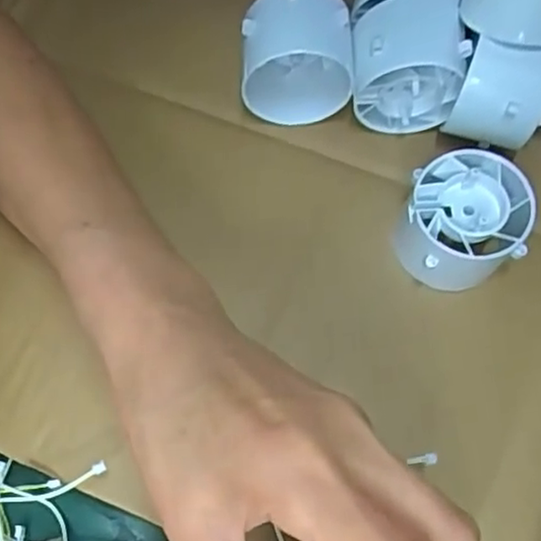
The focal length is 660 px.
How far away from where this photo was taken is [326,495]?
158mm

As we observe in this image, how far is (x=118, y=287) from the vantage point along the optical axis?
213 mm

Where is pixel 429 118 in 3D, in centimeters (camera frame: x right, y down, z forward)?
(7.1, -6.6, 31.9)

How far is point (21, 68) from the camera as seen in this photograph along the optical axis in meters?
0.26

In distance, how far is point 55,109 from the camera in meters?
0.26

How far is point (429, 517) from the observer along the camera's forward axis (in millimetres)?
170

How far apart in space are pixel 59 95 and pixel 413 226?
0.496 feet

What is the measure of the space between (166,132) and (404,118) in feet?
0.38

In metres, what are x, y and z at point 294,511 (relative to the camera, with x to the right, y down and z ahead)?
(0.006, 0.061, 0.160)

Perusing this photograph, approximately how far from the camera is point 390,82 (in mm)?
297

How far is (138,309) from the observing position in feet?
0.68

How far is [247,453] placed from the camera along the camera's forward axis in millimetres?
167

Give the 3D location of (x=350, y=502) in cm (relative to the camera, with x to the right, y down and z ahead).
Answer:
(1.9, 5.8, 15.7)

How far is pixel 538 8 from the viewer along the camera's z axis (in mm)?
279

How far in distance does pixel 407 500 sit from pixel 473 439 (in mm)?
118
